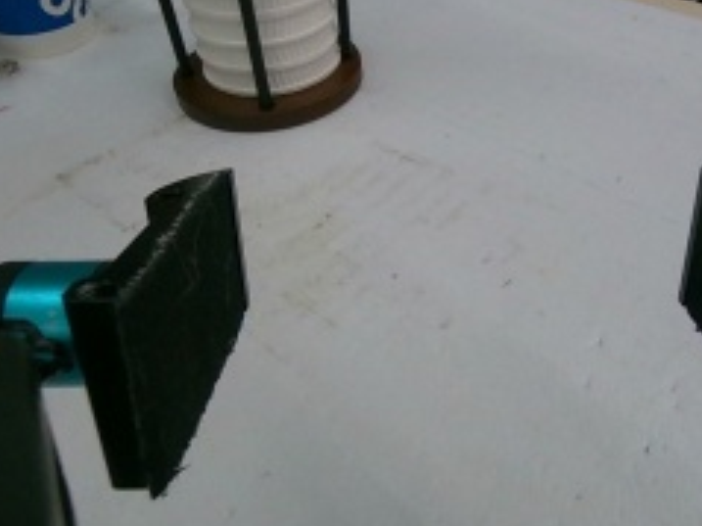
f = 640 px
[INFO] measured distance the holder @ column 265, row 92 to the spot at column 547, row 389: 21 centimetres
[INFO] measured depth of the holder @ column 265, row 92: 33 centimetres
[INFO] the spot at column 450, row 368 distance from viewpoint: 22 centimetres
[INFO] range to the spot at column 462, row 280: 25 centimetres
